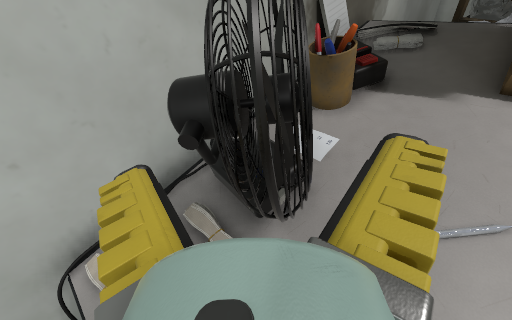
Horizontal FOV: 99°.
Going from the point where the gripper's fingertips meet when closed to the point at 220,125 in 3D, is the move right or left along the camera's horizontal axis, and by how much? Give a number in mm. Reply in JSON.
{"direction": "left", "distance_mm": 23}

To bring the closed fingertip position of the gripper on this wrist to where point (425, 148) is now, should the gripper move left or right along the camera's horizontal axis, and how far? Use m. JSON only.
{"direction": "right", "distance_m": 0.063}

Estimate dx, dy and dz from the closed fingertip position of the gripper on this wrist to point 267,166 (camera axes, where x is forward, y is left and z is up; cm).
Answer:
(-0.5, -0.2, 0.4)

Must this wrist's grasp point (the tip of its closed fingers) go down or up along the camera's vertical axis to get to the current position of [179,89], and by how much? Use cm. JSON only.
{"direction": "up", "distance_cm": 6.9}

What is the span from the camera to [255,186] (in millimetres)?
291

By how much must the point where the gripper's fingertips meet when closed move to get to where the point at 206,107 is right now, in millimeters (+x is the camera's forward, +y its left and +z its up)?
(69, 45, 52)

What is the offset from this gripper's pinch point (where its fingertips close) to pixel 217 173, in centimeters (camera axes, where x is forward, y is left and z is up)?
(21.8, 6.2, -1.3)

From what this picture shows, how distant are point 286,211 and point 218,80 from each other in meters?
0.13

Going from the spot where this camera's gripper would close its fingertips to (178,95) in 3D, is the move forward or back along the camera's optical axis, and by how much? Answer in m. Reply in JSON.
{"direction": "forward", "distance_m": 0.074}

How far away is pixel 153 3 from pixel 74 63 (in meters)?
0.12

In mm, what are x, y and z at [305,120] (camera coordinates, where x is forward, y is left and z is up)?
(124, -28, 22)

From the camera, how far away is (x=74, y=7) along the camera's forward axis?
23.6 centimetres

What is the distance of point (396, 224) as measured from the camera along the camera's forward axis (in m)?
0.06

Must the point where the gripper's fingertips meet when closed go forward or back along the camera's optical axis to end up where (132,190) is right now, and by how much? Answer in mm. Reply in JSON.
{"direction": "back", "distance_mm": 22}

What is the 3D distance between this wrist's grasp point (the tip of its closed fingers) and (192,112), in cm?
10.5

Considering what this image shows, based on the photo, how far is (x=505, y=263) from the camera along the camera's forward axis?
22.1cm

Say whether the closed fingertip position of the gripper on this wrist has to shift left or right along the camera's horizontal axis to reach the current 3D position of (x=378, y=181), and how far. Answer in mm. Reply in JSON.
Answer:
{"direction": "right", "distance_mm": 39}

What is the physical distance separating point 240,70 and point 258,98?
0.15 metres

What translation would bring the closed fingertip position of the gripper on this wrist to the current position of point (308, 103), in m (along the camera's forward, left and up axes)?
(0.008, -0.027, 0.040)

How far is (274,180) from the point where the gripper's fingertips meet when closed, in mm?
8
